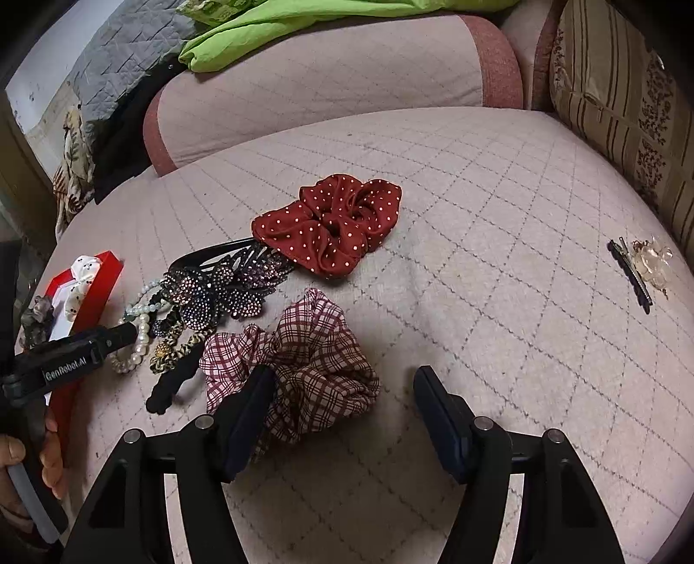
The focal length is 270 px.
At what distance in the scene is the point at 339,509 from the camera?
0.10 metres

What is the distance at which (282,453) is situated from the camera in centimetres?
11.6

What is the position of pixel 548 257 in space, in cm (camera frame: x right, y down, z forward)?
(13.9, -2.8, 14.0)

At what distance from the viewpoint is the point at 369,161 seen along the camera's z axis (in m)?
0.24

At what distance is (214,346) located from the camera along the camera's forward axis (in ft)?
0.41

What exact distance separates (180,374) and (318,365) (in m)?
0.09

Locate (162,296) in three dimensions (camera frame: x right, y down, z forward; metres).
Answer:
(-0.157, -0.002, 0.194)

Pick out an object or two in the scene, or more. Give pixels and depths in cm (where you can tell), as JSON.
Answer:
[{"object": "red dotted scrunchie", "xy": [333, 226], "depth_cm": 14.2}, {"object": "black hair clip", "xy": [631, 270]}, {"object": "plaid scrunchie", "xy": [312, 356], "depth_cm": 12.5}, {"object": "rhinestone flower clip", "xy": [217, 290], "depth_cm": 14.6}]

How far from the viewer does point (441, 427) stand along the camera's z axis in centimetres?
7.9

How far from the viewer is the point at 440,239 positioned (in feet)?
0.55

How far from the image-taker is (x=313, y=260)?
14.6 cm

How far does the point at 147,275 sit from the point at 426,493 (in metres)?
0.30

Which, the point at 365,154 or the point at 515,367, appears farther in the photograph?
the point at 365,154

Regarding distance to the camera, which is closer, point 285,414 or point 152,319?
point 285,414

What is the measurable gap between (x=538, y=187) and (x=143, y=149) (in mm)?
790

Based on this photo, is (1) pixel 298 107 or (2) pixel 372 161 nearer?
(2) pixel 372 161

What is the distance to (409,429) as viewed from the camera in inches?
4.36

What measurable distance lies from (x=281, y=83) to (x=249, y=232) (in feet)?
1.08
